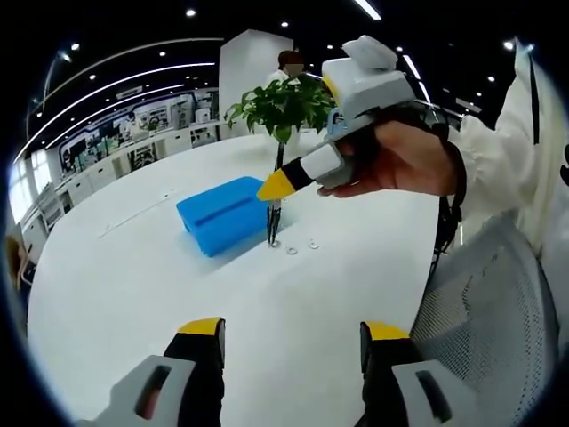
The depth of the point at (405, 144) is 12 centimetres.
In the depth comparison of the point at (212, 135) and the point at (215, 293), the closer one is the point at (215, 293).
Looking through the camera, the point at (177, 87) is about 332 centimetres away.
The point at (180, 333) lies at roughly 8 centimetres from the camera.
